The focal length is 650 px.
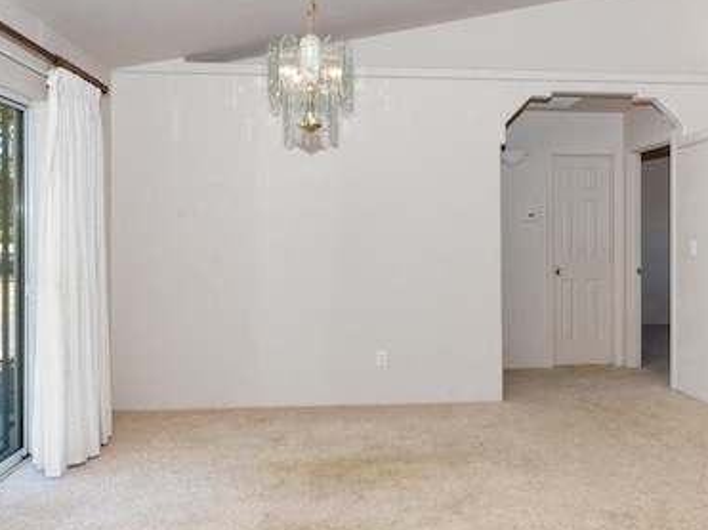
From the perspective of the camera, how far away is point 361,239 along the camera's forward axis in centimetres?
497

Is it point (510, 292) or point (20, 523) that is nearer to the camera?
point (20, 523)

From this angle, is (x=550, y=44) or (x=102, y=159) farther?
(x=550, y=44)

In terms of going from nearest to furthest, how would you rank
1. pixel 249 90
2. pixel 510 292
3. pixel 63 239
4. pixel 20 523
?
1. pixel 20 523
2. pixel 63 239
3. pixel 249 90
4. pixel 510 292

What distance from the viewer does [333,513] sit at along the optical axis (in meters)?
3.06

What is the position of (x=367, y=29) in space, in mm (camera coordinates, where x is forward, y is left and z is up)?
(4927, -107, 1808)

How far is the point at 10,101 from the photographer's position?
3717mm

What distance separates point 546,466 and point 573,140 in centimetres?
370

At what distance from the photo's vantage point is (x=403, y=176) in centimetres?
496

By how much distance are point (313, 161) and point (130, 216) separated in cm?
142

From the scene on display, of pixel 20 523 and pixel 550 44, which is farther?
pixel 550 44

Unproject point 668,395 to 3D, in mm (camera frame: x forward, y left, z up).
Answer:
(5042, -2491, -1030)

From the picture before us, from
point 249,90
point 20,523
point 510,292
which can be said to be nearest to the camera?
point 20,523

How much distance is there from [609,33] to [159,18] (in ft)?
11.4

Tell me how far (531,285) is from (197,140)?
334 centimetres

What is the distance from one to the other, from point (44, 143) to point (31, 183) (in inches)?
10.3

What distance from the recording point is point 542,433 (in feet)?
13.7

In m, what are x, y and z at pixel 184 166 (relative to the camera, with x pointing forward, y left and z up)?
(4.92, 1.26, 0.74)

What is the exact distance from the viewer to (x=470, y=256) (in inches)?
197

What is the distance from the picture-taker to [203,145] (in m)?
4.92

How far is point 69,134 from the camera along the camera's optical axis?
3706 mm

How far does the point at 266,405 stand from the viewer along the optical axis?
197 inches

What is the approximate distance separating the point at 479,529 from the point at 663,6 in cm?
445
